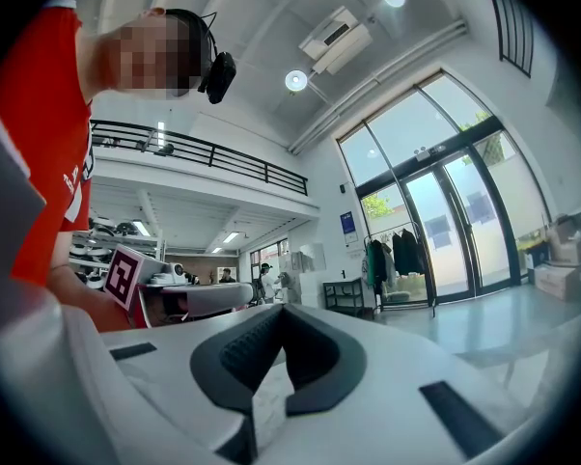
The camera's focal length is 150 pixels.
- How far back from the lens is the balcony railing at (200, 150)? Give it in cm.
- Its depth is about 244 centimetres.
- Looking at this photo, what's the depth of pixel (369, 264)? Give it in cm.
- Its depth is about 248 centimetres.
